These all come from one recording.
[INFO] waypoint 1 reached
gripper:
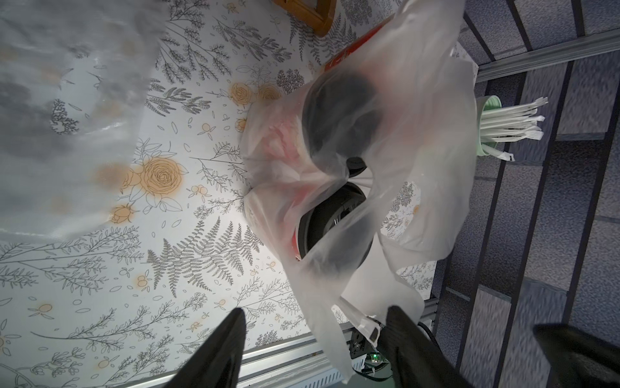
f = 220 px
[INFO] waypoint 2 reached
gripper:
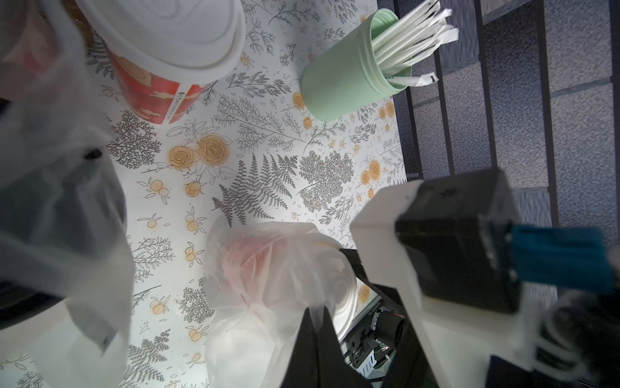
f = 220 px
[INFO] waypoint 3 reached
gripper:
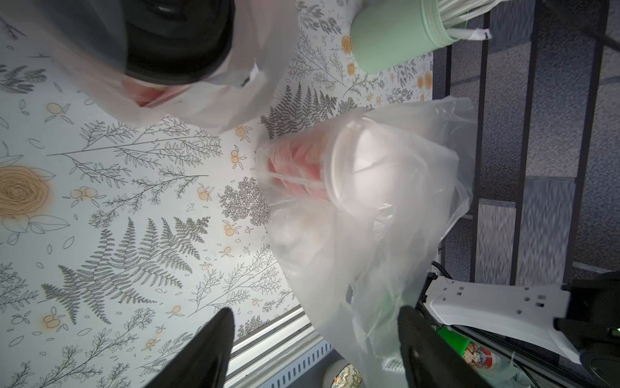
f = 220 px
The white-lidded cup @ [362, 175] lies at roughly 182 millimeters from the camera.
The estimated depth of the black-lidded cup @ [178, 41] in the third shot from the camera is 107 millimeters.
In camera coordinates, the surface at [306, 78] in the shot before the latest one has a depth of 386 millimeters.
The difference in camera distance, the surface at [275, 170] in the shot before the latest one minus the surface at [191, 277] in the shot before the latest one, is 80 millimeters.
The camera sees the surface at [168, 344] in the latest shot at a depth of 279 millimeters.
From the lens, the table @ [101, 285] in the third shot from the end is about 246 millimeters away.
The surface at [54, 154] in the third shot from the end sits 212 millimeters from the camera.
